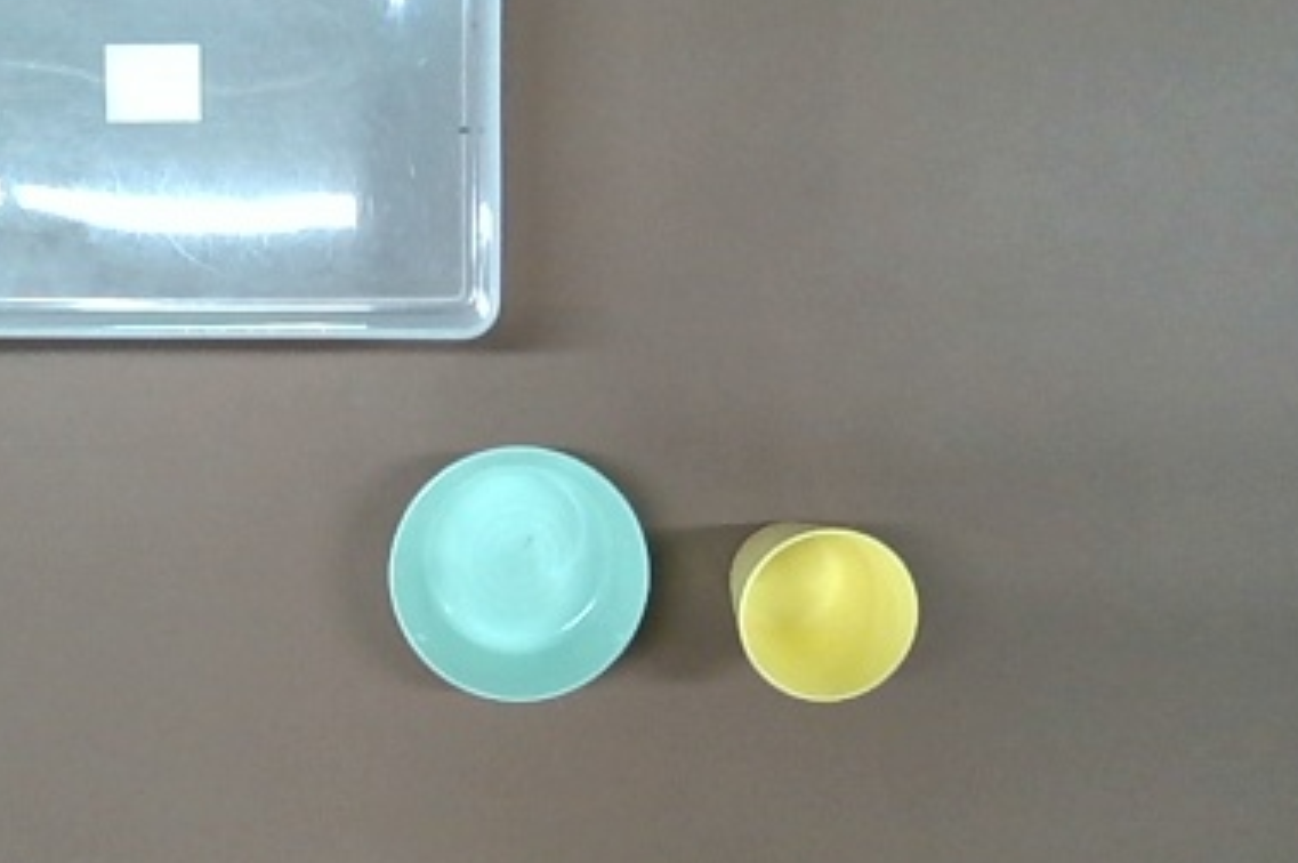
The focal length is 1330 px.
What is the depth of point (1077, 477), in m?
0.64
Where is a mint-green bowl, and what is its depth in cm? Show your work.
Pixel: (522, 549)
Opposite edges: (392, 573), (649, 573)
Apparent size = 649 - 392 = 257 px
True size ≈ 12.0 cm
Depth = focal length × true size / apparent size = 1330 × 12.0 / 257 = 62.1 cm
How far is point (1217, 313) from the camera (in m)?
0.63
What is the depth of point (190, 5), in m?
0.62
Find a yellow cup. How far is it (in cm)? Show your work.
Pixel: (827, 604)
Opposite edges: (734, 613), (916, 613)
Apparent size = 916 - 734 = 182 px
True size ≈ 8.0 cm
Depth = focal length × true size / apparent size = 1330 × 8.0 / 182 = 58.5 cm
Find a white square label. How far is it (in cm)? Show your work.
Pixel: (148, 73)
Opposite edges: (104, 83), (200, 83)
Apparent size = 200 - 104 = 96 px
True size ≈ 4.5 cm
Depth = focal length × true size / apparent size = 1330 × 4.5 / 96 = 62.3 cm
